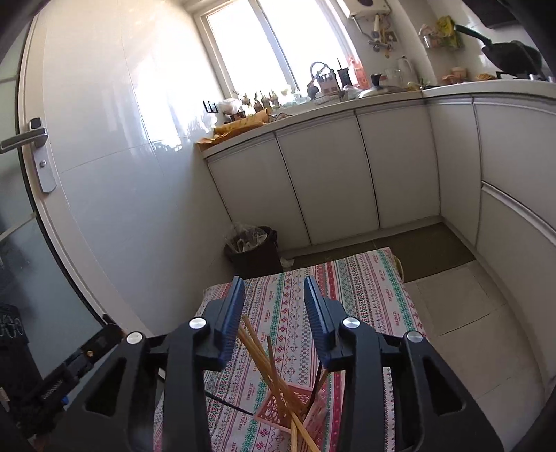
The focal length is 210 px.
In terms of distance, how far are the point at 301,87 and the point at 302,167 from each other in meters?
0.856

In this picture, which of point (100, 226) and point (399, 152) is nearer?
point (100, 226)

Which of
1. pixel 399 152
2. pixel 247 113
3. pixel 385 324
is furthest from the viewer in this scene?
pixel 247 113

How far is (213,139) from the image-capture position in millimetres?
1031

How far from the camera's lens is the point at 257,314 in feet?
1.762

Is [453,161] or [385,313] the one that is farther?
[453,161]

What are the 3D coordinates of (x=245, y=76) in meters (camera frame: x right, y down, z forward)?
(-0.259, -1.208, 1.410)

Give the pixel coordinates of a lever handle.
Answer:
(24, 140)

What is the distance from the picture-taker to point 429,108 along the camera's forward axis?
740 mm

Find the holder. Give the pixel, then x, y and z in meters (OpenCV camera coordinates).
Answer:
(278, 411), at (0.002, 0.267, 0.225)

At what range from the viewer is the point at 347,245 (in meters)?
1.193

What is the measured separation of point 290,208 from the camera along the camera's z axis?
1128mm

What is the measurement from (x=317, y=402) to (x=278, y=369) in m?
0.182

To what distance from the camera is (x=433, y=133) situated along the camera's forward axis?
0.805 m

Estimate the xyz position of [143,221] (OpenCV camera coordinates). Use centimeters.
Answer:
(-45.2, -1.6, 62.1)

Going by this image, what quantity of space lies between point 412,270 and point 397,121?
28.20 inches

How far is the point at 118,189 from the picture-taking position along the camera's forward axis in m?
0.538

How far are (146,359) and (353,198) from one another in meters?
1.099

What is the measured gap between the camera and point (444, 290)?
0.671 metres
